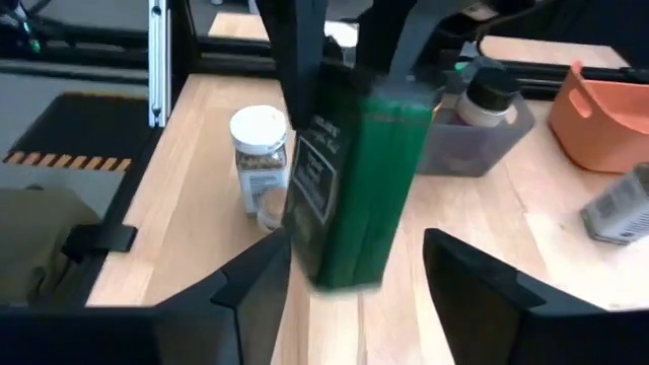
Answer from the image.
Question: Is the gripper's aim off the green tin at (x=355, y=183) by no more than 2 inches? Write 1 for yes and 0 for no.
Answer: 1

